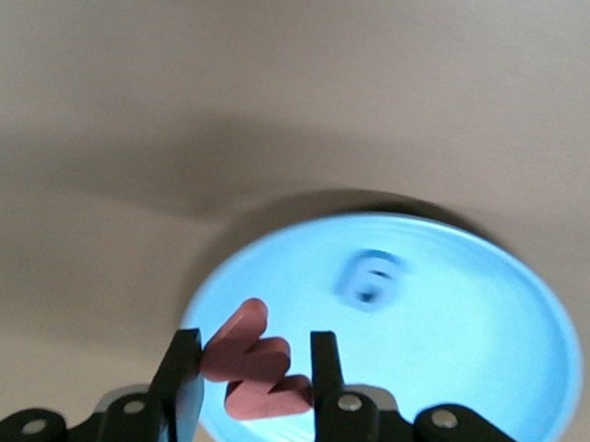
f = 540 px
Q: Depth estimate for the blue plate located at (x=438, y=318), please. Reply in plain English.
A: The blue plate located at (x=438, y=318) sits about 278 mm away.
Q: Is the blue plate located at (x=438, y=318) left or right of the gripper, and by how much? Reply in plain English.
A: From here, 88 mm to the right.
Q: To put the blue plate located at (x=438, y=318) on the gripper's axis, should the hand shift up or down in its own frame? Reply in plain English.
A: In gripper coordinates, the vertical direction toward the blue plate located at (x=438, y=318) is down.
